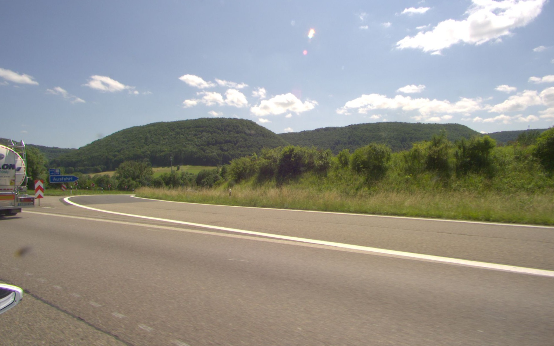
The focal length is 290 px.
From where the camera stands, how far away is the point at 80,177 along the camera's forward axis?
42.6 meters

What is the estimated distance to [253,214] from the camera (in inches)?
516

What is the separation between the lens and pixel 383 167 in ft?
90.4

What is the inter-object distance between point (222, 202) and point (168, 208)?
388 cm

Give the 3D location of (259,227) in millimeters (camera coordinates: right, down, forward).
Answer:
(-565, 1680, 9122)

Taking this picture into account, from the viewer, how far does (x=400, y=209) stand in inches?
492

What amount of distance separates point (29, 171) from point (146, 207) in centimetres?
567

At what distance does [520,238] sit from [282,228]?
6.32 meters

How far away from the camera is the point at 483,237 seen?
25.1 ft

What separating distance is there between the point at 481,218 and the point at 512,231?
84.3 inches

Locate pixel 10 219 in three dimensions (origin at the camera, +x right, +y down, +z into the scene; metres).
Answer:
(-10.66, 1.81, 11.43)

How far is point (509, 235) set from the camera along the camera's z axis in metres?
7.84

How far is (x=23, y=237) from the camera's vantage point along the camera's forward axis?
7.73m

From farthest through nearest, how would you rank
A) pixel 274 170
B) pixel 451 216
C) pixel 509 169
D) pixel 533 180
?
1. pixel 274 170
2. pixel 509 169
3. pixel 533 180
4. pixel 451 216

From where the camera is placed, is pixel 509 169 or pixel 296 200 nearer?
pixel 296 200

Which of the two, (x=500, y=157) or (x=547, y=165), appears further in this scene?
(x=500, y=157)

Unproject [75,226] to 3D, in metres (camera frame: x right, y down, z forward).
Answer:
(-6.71, 1.73, 9.54)

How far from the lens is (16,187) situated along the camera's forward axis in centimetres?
1246

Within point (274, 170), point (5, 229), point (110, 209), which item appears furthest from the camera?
point (274, 170)

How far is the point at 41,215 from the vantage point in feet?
41.8

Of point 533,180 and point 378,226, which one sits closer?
point 378,226

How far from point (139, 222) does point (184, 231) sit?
9.74 ft

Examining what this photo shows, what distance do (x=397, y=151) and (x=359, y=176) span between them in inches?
208
